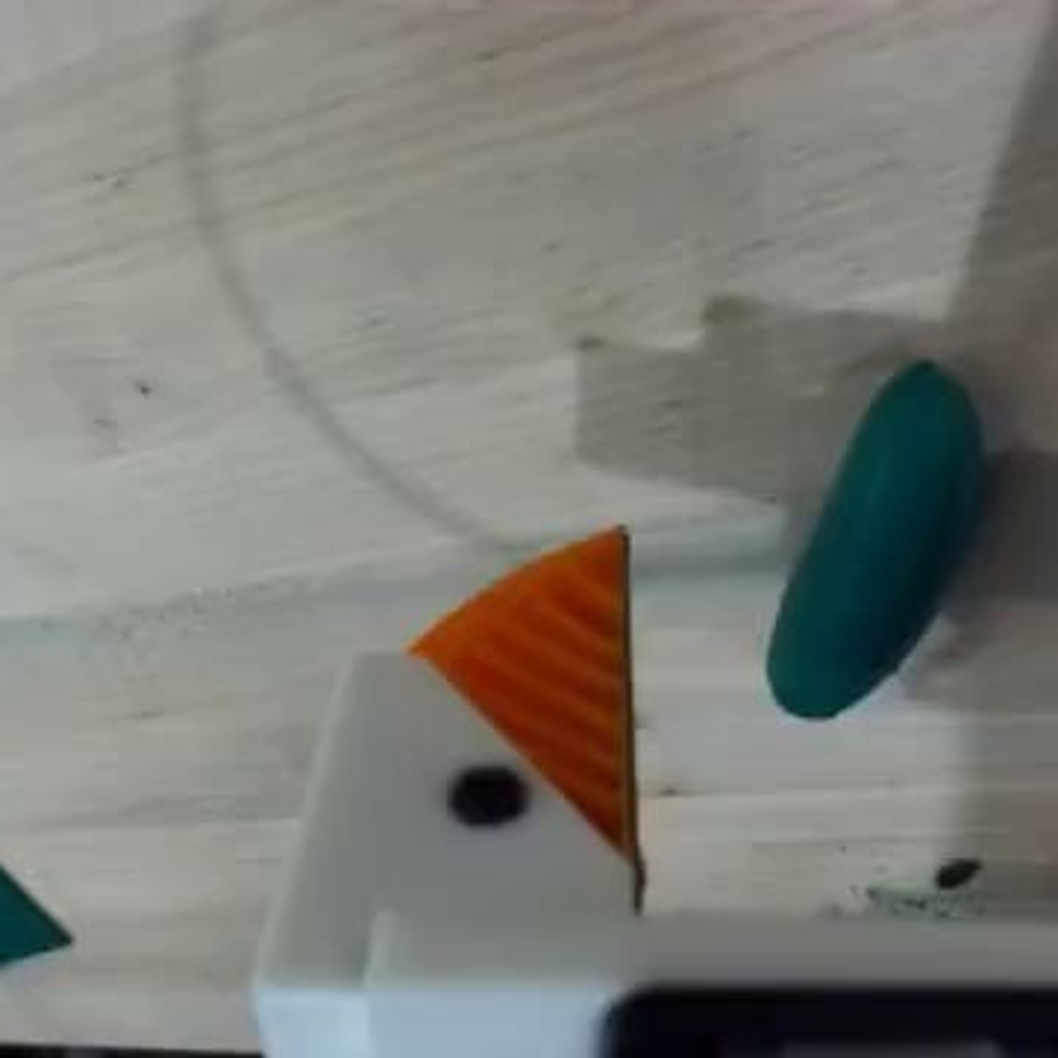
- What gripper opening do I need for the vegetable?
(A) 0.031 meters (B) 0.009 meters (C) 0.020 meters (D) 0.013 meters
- A
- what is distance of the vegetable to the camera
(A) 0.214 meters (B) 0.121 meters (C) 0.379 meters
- A
